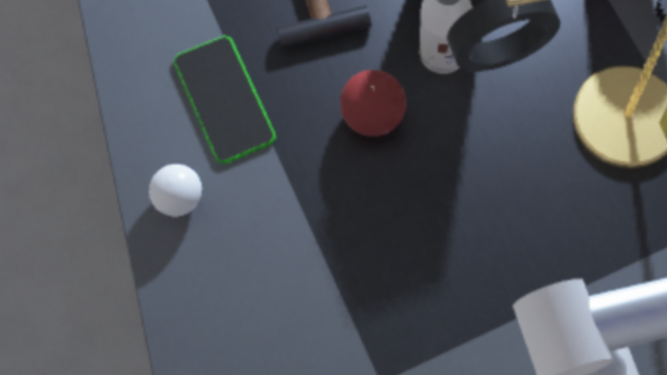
How far apart are the phone at <224, 100> and the spot at <231, 63> in real space, point to point in centimeters? Answer in JSON.
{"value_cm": 5}

how far is it the spot at <643, 163> to the spot at <400, 113>
In centimeters, please. Answer in JSON.
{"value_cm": 29}

Tell me the distance between the camera and the phone at <224, 100>. In centimeters, please. Answer in JSON.
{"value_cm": 142}

is the spot at <9, 72> more distant from the lens than the spot at <400, 113>
Answer in JSON.
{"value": true}

Identify whichever of the spot at <212, 135> and the spot at <107, 228> lies farther from the camera. Answer in JSON.
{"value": "spot at <107, 228>"}

